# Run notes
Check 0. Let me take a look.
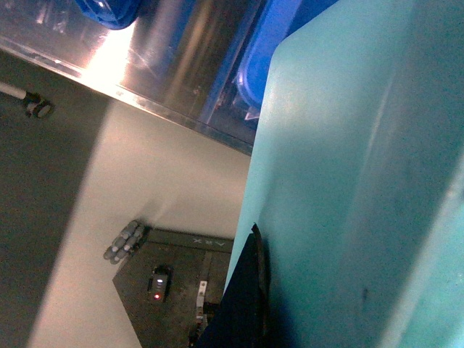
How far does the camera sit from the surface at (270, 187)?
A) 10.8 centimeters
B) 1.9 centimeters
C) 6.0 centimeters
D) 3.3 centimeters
A)
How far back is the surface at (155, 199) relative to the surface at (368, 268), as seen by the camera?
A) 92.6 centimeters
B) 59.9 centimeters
A)
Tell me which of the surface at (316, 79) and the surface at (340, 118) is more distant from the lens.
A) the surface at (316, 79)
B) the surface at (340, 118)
A)
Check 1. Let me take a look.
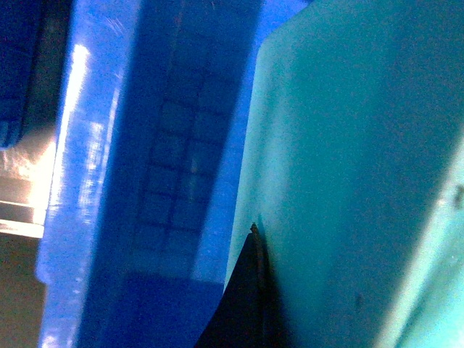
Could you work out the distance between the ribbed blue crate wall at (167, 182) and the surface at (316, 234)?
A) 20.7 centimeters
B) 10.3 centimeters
A)
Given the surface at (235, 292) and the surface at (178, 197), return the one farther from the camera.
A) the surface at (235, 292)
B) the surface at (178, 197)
B)
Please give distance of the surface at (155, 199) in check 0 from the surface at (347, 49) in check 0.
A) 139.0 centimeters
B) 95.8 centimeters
B)
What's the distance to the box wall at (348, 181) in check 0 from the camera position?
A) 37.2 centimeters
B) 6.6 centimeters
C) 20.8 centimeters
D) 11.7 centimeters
B)
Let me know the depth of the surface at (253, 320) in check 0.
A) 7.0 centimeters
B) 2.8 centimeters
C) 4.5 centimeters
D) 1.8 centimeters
A)
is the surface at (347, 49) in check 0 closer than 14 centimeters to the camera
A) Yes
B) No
A)
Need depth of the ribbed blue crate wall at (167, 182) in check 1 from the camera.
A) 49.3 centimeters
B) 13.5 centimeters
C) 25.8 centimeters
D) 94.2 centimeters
C)
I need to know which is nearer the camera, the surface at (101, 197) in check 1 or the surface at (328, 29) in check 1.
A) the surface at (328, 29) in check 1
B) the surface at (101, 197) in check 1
A)
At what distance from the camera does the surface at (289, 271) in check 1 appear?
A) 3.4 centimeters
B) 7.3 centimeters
B)
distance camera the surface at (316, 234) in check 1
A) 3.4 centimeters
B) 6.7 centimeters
B)
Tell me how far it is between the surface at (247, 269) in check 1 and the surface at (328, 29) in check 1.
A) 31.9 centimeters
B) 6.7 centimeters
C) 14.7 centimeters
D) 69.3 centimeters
B)
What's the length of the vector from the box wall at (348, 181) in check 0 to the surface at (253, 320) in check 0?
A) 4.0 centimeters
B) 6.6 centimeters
A)
